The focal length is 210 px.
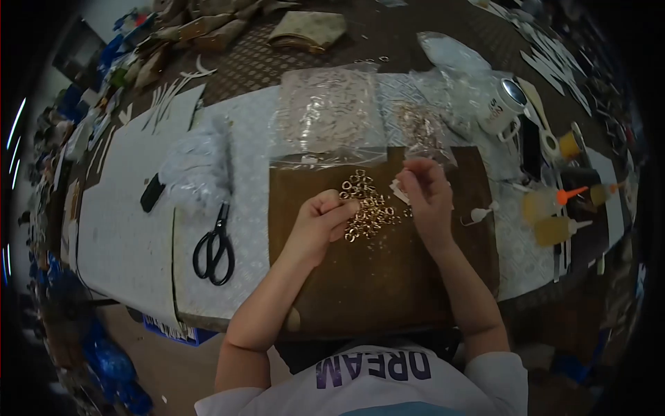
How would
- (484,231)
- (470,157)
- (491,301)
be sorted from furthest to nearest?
(470,157) → (484,231) → (491,301)

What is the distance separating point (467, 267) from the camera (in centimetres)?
26.5

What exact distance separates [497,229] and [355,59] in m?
0.548

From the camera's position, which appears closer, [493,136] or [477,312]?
[477,312]

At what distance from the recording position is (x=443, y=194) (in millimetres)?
246

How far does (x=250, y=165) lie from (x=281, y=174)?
3.35 inches

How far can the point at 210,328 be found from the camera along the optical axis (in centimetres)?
37.0

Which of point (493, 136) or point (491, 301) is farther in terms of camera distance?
point (493, 136)

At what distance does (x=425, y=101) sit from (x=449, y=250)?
362 mm

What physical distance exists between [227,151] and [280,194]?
0.587ft

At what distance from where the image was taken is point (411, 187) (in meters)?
0.266

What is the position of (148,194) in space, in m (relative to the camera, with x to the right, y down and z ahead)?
(-0.480, -0.055, 0.421)

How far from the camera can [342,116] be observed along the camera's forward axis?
1.327 feet

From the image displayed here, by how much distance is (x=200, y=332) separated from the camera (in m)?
0.830

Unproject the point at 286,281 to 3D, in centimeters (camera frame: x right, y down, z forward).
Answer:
(-5.7, 9.3, 28.5)

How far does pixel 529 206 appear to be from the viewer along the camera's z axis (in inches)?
13.93

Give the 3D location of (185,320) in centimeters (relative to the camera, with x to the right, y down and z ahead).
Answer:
(-33.2, 24.7, 37.2)

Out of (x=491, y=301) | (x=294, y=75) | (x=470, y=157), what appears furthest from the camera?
(x=294, y=75)

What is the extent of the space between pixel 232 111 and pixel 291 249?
0.406 meters

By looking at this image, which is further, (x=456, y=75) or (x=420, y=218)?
(x=456, y=75)

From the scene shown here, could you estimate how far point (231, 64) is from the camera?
1.675 feet

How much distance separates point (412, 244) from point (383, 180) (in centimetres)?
12.7

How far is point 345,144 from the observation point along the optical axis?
403 mm
